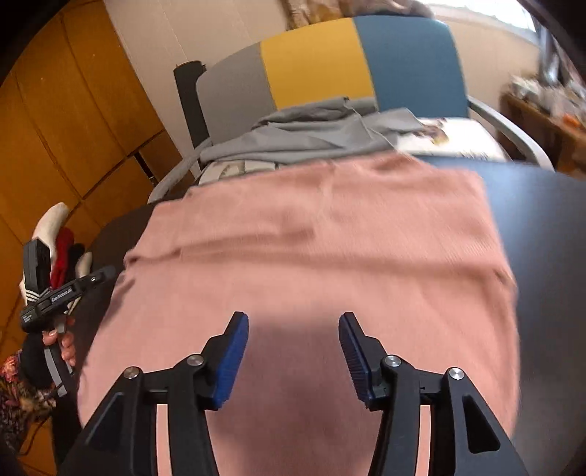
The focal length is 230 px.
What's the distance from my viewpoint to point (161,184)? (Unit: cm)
74.2 centimetres
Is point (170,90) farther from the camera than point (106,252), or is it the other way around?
point (170,90)
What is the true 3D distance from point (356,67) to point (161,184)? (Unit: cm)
85.5 centimetres
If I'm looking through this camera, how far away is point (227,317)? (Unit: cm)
20.1 centimetres
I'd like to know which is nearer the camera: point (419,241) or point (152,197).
point (419,241)
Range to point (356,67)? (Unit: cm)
56.4 centimetres
